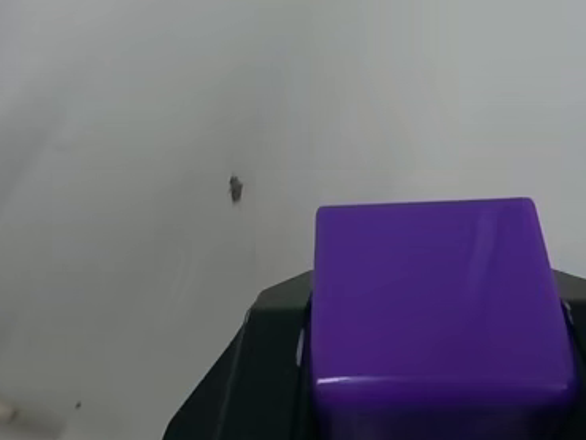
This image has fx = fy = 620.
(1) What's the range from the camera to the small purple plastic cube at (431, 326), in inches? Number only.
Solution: 2.7
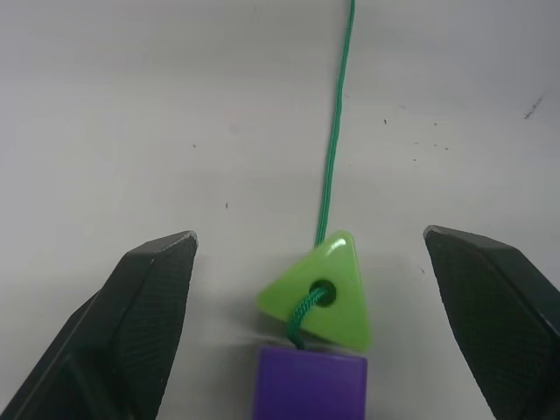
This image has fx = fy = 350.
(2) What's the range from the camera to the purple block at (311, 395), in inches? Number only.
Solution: 3.4
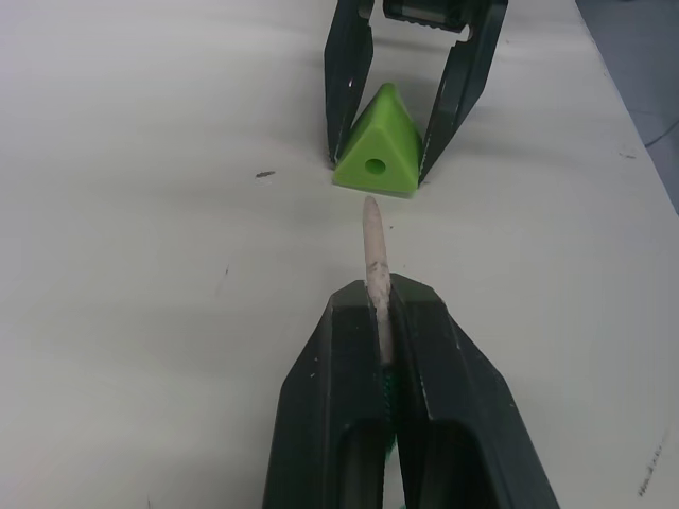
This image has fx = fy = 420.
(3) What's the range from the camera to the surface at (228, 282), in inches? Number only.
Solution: 5.7
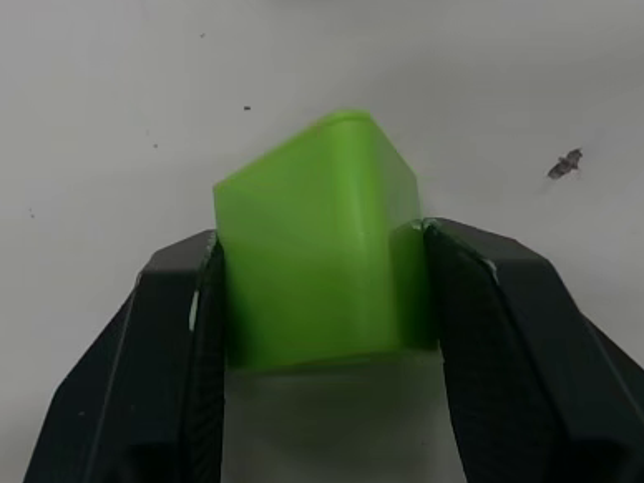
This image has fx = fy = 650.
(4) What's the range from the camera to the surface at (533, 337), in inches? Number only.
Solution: 2.6
